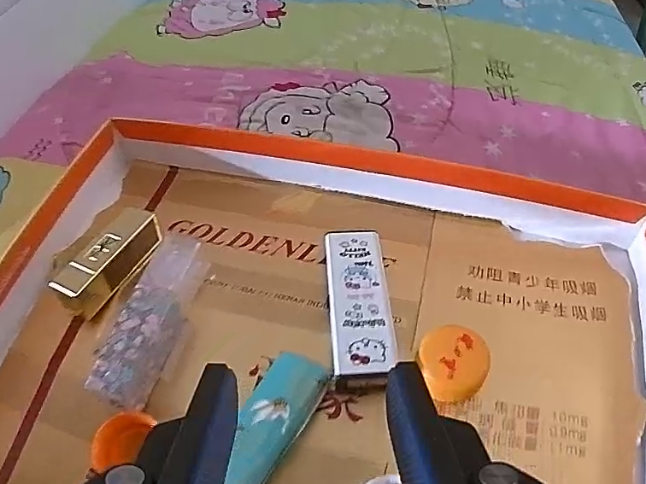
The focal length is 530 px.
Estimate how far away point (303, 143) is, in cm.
25.8
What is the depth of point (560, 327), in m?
0.215
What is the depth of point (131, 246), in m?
0.235
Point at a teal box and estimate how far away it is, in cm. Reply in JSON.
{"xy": [274, 419], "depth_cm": 18.1}
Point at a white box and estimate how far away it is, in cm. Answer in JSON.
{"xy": [361, 304], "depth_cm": 21.2}
